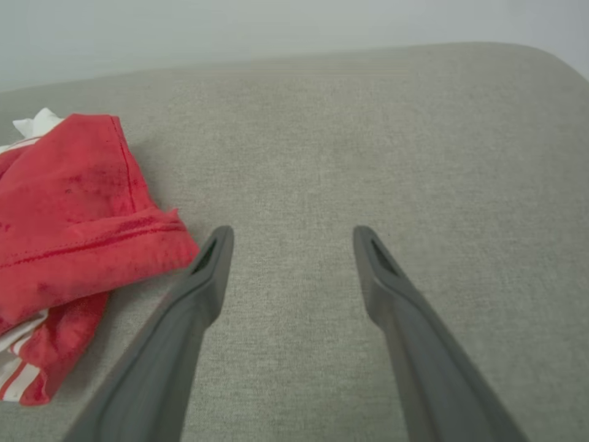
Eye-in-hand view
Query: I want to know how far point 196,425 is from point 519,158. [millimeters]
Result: 302 millimeters
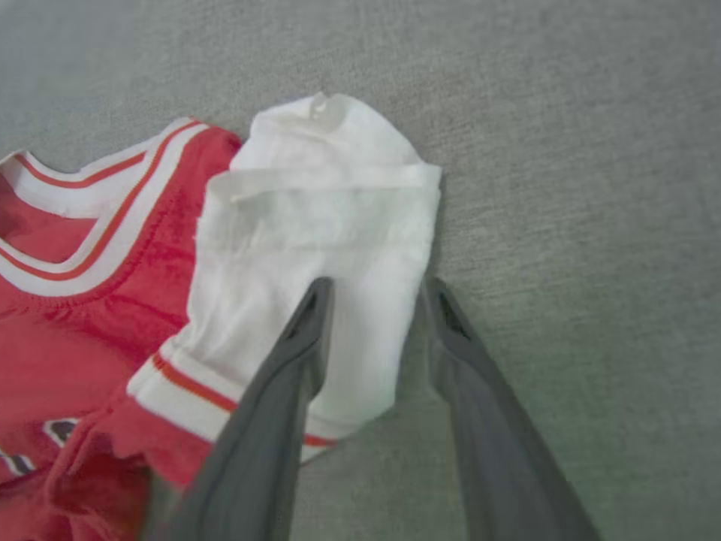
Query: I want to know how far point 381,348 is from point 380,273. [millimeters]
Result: 23 millimeters
